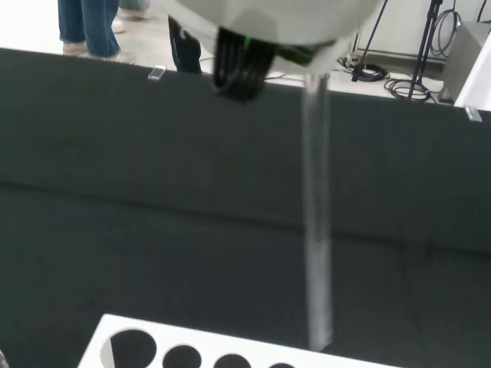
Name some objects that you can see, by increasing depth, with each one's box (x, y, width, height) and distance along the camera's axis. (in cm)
1. white rack with holes: [79, 315, 308, 53]; 26.9 cm
2. metal clip: [464, 106, 19, 17]; 73.2 cm
3. metal clip: [148, 66, 18, 15]; 76.0 cm
4. gray metal box: [439, 22, 52, 79]; 208.0 cm
5. black tripod: [408, 0, 35, 101]; 239.4 cm
6. coiled black cable: [384, 78, 53, 25]; 256.1 cm
7. coiled black cable: [431, 0, 31, 58]; 259.2 cm
8. black tripod: [352, 0, 36, 82]; 264.1 cm
9. coiled black cable: [338, 58, 52, 24]; 268.3 cm

